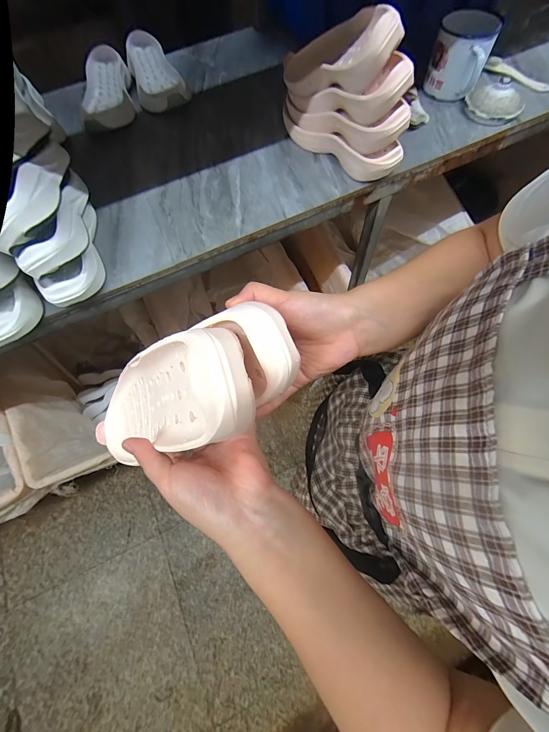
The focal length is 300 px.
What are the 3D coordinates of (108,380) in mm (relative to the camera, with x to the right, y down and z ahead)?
(-651, 55, 1161)

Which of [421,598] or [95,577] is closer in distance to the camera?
[421,598]

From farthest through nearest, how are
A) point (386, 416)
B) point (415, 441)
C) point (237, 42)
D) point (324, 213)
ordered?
point (237, 42)
point (324, 213)
point (386, 416)
point (415, 441)

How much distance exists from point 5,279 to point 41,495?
32.17 inches

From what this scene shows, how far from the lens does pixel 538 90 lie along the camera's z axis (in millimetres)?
592

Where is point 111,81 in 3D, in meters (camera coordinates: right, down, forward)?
(-0.365, -0.638, 0.667)

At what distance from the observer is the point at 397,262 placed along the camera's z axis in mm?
1247

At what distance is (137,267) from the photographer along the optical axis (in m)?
0.487

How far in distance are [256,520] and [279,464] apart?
1.113 m

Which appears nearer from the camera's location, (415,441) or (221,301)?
(415,441)

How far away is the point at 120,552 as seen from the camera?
1190mm

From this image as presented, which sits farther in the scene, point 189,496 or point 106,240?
point 106,240

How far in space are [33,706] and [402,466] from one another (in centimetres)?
164.9

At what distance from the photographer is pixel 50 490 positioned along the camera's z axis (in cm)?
88.1

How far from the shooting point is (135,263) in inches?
19.42

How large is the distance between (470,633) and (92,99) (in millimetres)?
1016

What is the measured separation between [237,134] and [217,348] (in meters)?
0.657

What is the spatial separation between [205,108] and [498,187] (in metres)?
1.156

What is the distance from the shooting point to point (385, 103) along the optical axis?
1.391ft

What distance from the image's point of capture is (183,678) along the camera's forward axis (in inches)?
40.52

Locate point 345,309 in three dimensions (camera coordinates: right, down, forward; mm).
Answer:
(56, -44, 234)

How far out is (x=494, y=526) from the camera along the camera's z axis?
13.6 cm

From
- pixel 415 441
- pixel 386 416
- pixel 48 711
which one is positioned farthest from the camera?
pixel 48 711
